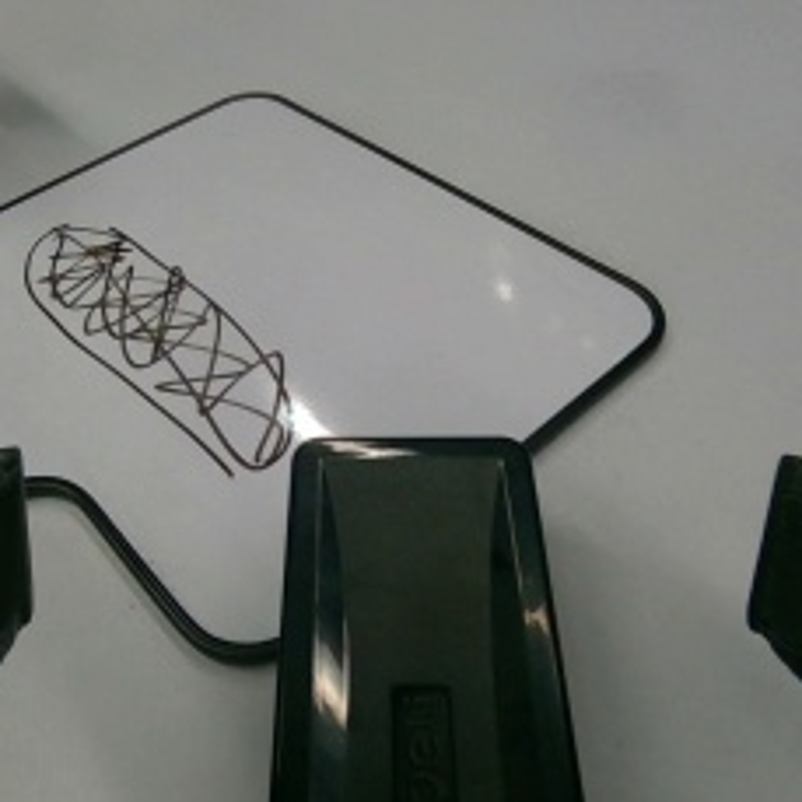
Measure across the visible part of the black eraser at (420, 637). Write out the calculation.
Physical size ~ 4.7 cm
Edge pixels: (285, 637), (555, 637)
Apparent size = 555 - 285 = 270 px
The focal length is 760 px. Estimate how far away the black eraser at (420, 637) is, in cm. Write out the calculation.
Distance = focal length * physical size / apparent size = 760 * 4.7 / 270 = 13.2 cm
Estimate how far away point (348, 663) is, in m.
0.131
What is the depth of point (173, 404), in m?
0.211
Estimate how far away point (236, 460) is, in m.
0.196
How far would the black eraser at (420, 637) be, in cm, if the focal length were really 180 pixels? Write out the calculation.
Distance = focal length * physical size / apparent size = 180 * 4.7 / 270 = 3.1 cm
